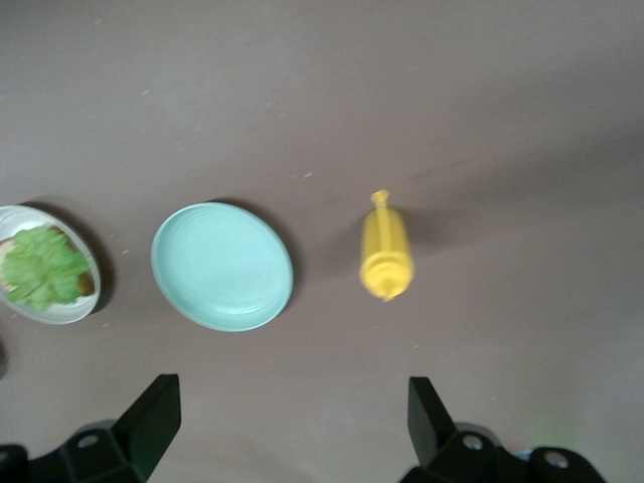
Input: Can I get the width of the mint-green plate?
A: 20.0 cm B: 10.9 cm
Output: A
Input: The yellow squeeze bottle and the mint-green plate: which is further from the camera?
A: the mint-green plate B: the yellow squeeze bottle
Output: A
